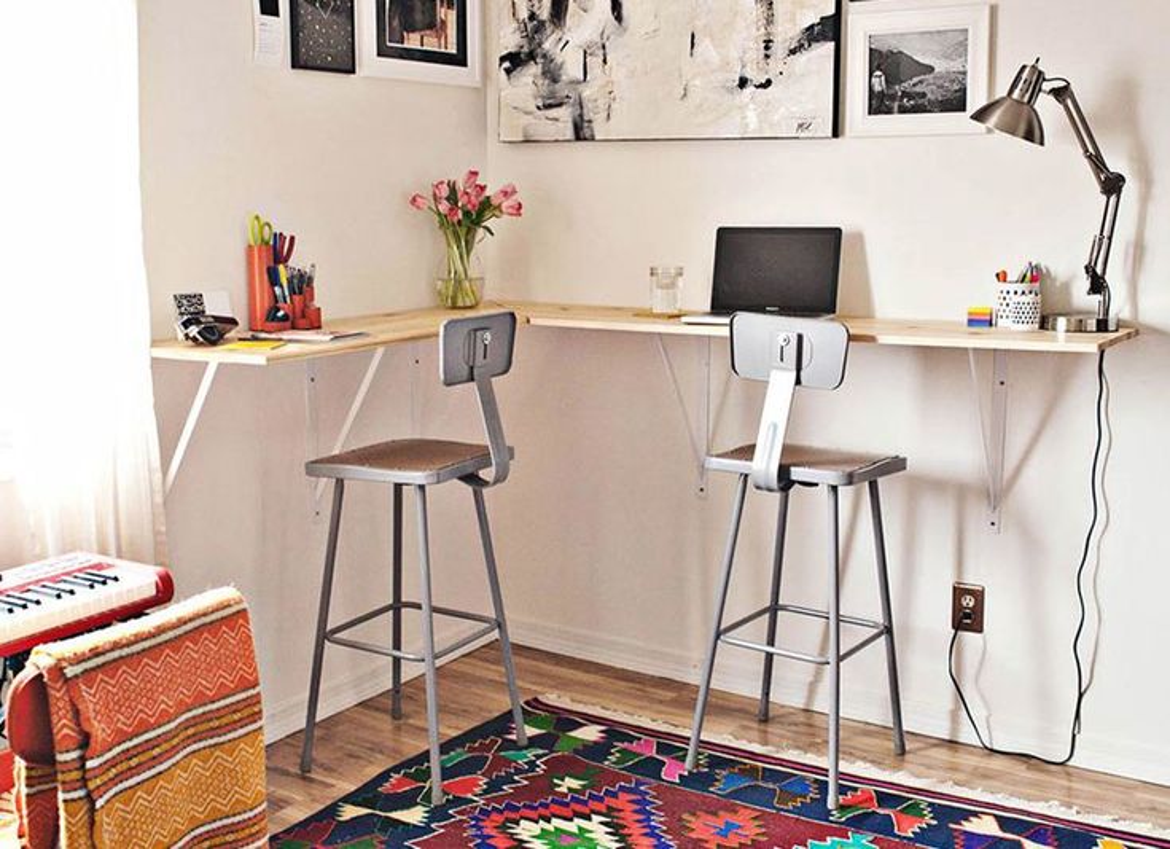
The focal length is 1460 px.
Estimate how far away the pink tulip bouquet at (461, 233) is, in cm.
385.4
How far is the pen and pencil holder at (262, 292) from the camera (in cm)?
335.4
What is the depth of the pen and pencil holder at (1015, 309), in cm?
318.4
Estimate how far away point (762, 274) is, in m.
3.592
